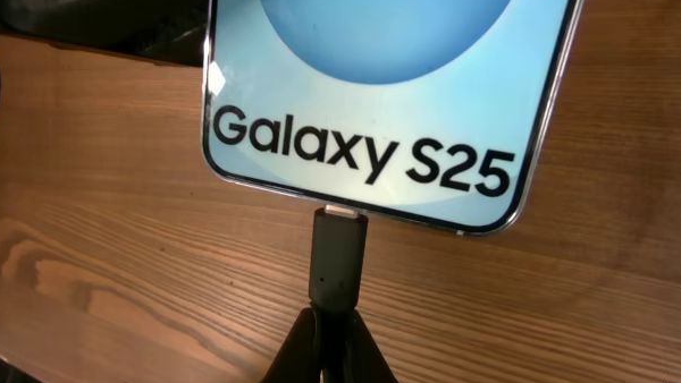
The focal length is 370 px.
[request] Which sits closer to the camera, the spot at x=303, y=67 or the spot at x=672, y=269, in this frame?
[reply] Going with the spot at x=303, y=67.
[request] What's the depth of the spot at x=303, y=350 in this frame?
[reply] That's 6.9 cm.
[request] Is the spot at x=114, y=216 at a shallower depth than the spot at x=0, y=330?
[reply] Yes.
